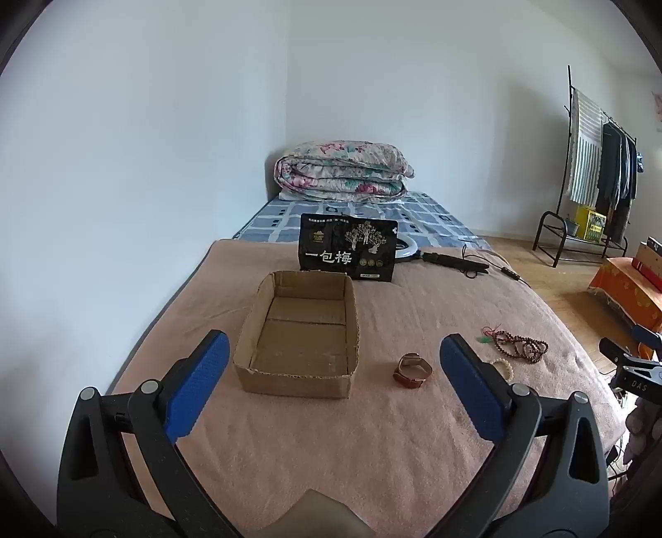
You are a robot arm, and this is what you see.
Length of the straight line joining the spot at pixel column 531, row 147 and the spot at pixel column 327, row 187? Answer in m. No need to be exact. about 1.85 m
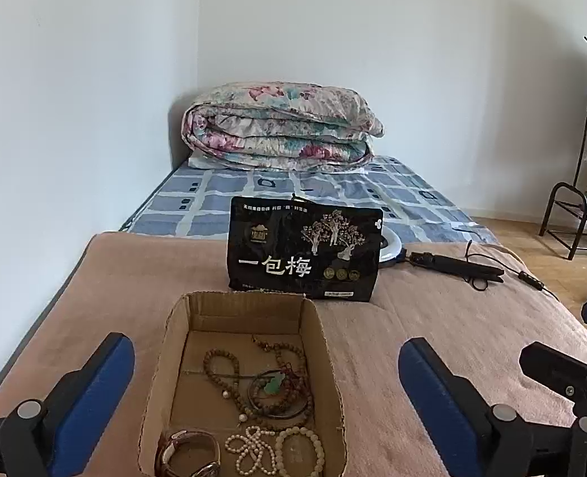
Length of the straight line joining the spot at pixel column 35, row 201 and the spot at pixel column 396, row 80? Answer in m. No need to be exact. about 1.71 m
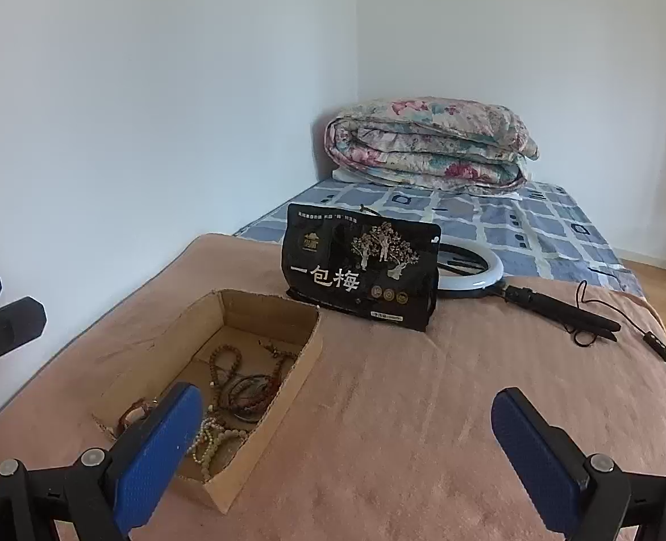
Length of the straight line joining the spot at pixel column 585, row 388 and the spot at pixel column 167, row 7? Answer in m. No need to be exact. about 0.96 m
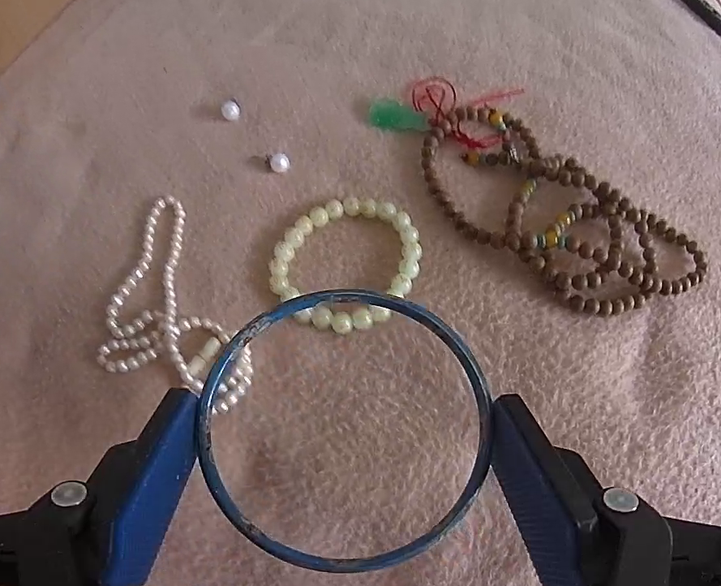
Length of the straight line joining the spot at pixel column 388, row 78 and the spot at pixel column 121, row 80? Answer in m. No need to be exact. about 0.16 m
